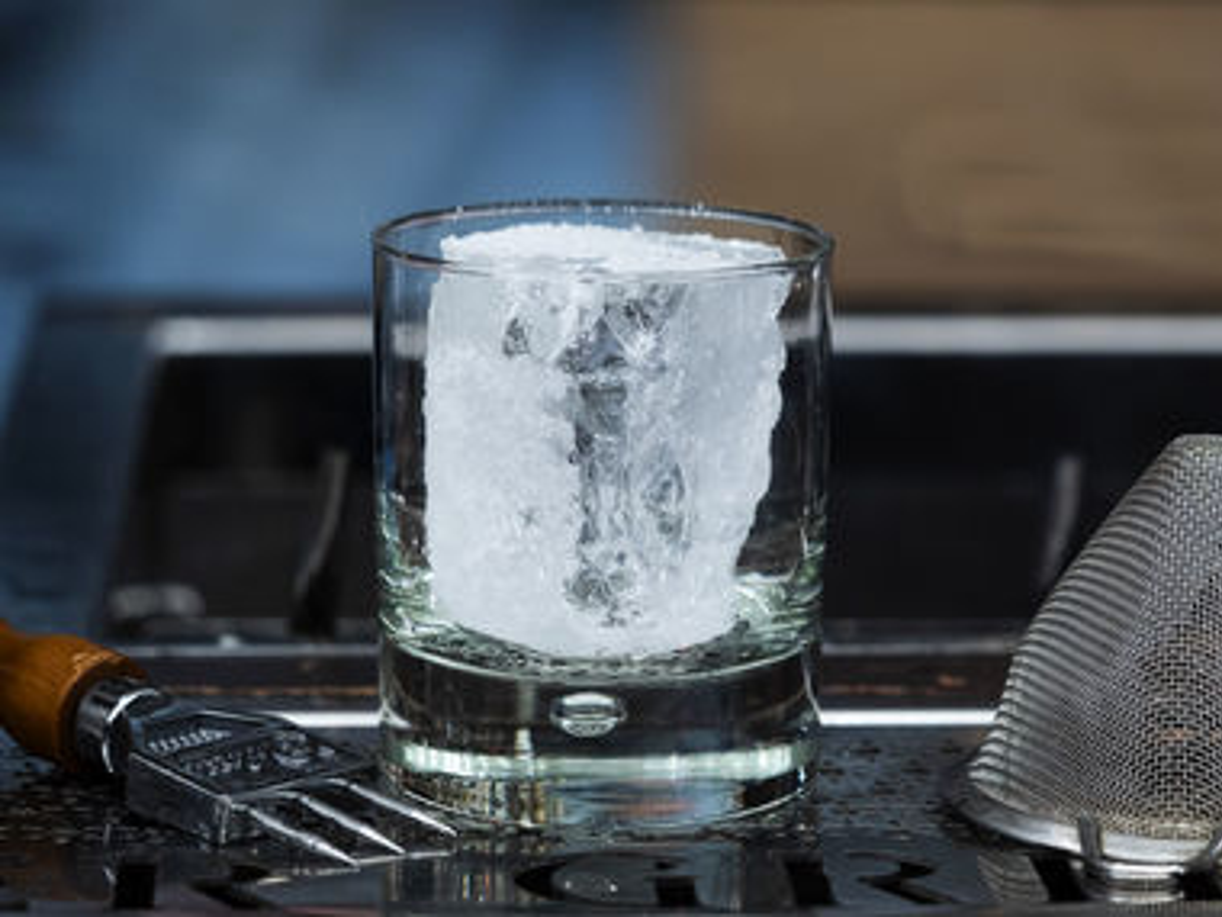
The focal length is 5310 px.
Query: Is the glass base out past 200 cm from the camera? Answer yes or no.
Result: no
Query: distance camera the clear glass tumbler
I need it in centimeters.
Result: 90.1 cm
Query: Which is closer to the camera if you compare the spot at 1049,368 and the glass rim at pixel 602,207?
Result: the glass rim at pixel 602,207
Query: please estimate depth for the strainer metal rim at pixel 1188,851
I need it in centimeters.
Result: 89.6 cm
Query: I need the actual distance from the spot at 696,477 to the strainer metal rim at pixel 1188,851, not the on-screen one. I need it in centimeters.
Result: 10.5 cm
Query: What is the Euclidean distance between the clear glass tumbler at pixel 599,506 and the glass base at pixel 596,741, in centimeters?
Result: 4.1 cm
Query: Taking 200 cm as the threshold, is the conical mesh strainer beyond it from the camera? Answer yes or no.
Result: no
